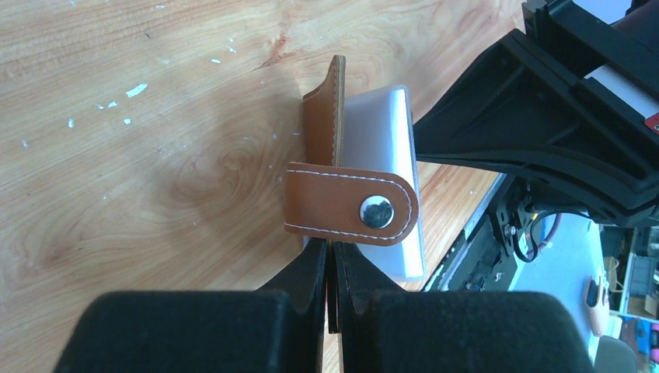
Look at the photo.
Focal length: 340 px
Determine whether pixel x=228, y=221 or pixel x=128, y=260 is closer to the camera. Use a full sentence.

Of pixel x=228, y=221 and pixel x=128, y=260, the shallower in depth is pixel x=128, y=260.

Determine whether pixel x=275, y=179 or pixel x=55, y=67 is closer to the camera. Use a full sentence.

Of pixel x=275, y=179 and pixel x=55, y=67, the shallower in depth is pixel x=55, y=67.

Determine whether pixel x=558, y=81 or pixel x=68, y=208 is closer to the camera. Use a full sentence.

Of pixel x=558, y=81 and pixel x=68, y=208, the shallower in depth is pixel x=68, y=208.

Depth reading at pixel x=268, y=175 in centimetres? Use a full sentence.

From the lens, pixel x=268, y=175 is about 17.5 centimetres away.

